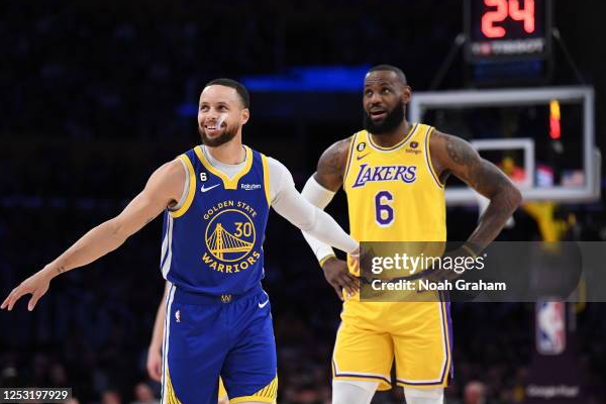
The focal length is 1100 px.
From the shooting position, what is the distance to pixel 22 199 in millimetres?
18379

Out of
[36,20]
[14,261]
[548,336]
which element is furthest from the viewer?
[36,20]

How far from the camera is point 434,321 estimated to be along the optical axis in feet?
19.9

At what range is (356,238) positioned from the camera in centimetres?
622

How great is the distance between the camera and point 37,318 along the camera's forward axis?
56.8 feet

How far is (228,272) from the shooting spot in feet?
17.7

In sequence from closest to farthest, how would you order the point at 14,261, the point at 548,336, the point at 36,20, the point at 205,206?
1. the point at 205,206
2. the point at 548,336
3. the point at 14,261
4. the point at 36,20

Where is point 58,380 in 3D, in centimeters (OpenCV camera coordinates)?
(-315, 229, 1414)

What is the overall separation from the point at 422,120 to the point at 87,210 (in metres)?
8.16

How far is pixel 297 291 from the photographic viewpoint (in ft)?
63.9

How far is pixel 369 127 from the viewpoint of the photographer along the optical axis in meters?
6.24

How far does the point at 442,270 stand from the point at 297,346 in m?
11.6

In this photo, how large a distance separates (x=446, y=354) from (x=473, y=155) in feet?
3.68

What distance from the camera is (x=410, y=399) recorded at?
6053 millimetres

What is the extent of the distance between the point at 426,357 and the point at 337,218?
13687 millimetres

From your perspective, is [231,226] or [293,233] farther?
[293,233]

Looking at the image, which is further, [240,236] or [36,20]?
[36,20]

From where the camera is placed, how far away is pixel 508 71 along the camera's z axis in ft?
36.8

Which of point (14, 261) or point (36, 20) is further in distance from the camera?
point (36, 20)

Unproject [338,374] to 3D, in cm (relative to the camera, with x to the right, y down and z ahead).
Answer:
(20, 96, 610)

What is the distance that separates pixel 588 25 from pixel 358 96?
6.73 m

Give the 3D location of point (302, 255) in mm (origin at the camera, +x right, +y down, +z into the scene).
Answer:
(-9, 968, 20062)

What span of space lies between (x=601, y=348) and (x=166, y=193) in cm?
1505
